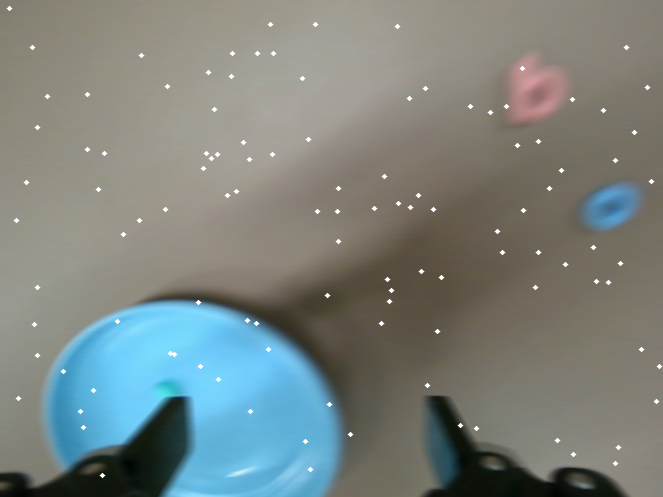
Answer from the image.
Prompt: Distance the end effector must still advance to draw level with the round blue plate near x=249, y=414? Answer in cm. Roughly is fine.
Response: 11 cm

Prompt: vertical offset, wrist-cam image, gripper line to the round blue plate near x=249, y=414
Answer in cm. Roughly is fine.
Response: down: 6 cm

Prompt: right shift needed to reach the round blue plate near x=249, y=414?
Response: no

